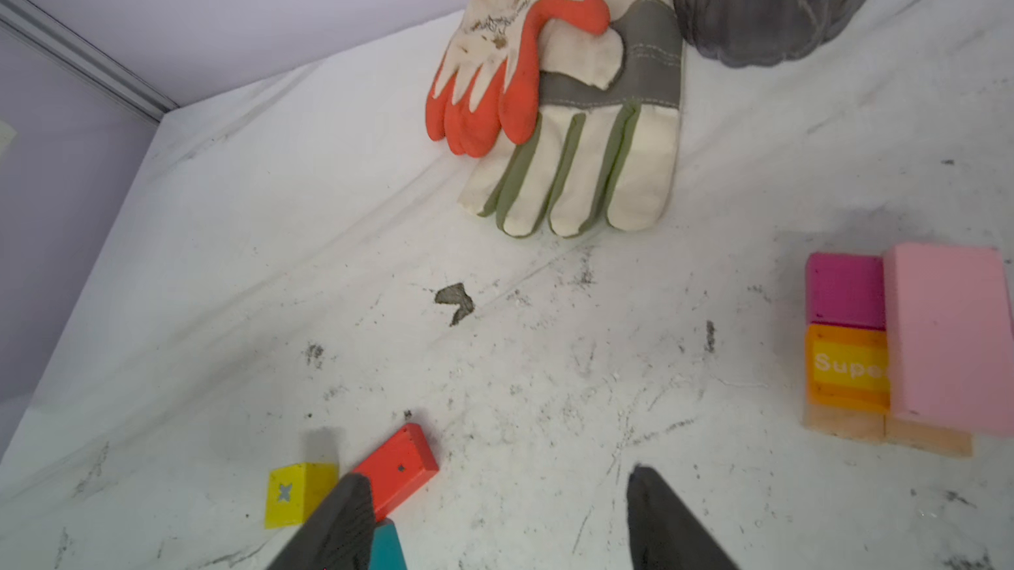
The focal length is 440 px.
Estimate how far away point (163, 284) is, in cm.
45.6
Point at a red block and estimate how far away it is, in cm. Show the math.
Pixel: (399, 469)
Opposite edges: (377, 450), (414, 491)
Span in the image = √((414 - 377)² + (491 - 450)²) = 55 px
Physical span ≈ 3.1 cm
Distance = focal length × physical span / span in the image = 440 × 3.1 / 55 = 24.8 cm
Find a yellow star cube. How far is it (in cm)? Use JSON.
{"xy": [299, 485], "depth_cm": 25.7}
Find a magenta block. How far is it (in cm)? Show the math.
Pixel: (842, 278)
Opposite edges: (844, 326), (848, 254)
Span in the image = √((848 - 844)² + (326 - 254)²) = 72 px
Physical span ≈ 2.9 cm
Distance = focal length × physical span / span in the image = 440 × 2.9 / 72 = 17.7 cm
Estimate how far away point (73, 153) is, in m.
0.57
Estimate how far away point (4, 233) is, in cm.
50.5
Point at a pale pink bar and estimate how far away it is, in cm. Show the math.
Pixel: (947, 300)
Opposite edges: (947, 246), (958, 429)
Span in the image = √((958 - 947)² + (429 - 246)²) = 183 px
Physical span ≈ 5.9 cm
Distance = focal length × physical span / span in the image = 440 × 5.9 / 183 = 14.2 cm
